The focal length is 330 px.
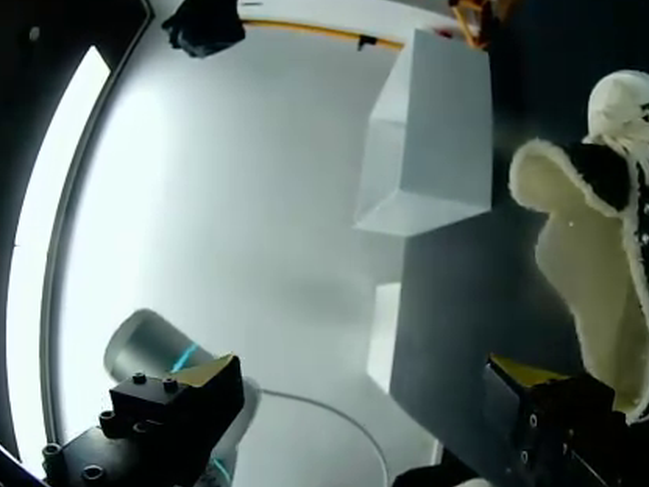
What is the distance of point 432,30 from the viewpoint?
70.55 inches

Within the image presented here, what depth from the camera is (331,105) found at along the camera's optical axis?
5.840 ft

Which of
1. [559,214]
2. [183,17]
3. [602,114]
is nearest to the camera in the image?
[602,114]

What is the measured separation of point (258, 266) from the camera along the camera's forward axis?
65.07 inches

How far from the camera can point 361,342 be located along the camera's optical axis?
163.2 centimetres

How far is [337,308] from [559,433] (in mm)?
1619

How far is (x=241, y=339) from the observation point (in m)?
1.605

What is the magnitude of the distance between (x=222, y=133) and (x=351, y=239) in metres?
0.934

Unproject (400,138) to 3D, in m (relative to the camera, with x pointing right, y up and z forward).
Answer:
(0.190, 0.273, 0.807)

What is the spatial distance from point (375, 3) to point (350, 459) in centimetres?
272.5

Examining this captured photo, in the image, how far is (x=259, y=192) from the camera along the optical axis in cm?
169.6

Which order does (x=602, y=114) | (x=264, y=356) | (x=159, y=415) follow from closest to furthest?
(x=159, y=415), (x=602, y=114), (x=264, y=356)

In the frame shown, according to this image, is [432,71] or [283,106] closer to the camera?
[432,71]

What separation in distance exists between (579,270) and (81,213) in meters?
2.210

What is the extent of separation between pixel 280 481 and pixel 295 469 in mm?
135

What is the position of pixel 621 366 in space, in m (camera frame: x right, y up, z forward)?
(0.214, -0.092, 0.156)

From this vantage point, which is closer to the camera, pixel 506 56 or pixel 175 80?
pixel 506 56

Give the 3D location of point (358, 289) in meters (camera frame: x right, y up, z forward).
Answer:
(0.168, -0.233, 1.664)

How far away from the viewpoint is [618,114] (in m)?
0.126

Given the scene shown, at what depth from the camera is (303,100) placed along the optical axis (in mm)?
1775

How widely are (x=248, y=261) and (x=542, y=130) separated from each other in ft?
4.925

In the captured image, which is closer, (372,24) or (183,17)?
(183,17)

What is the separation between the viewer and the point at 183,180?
168.2 cm
